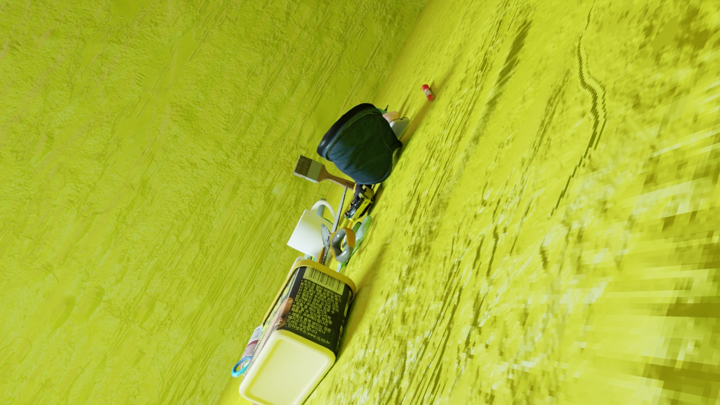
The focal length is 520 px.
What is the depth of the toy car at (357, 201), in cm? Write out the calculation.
Opposite edges: (368, 185), (353, 220)
Physical size across the view ≈ 6.2 cm
Apparent size = √((368 - 353)² + (220 - 185)²) = 38 px
Depth = focal length × physical size / apparent size = 520 × 6.2 / 38 = 84.8 cm
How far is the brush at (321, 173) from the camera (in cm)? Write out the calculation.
Opposite edges: (296, 164), (354, 186)
Physical size across the view ≈ 11.6 cm
Apparent size = √((354 - 296)² + (186 - 164)²) = 62 px
Depth = focal length × physical size / apparent size = 520 × 11.6 / 62 = 97.3 cm
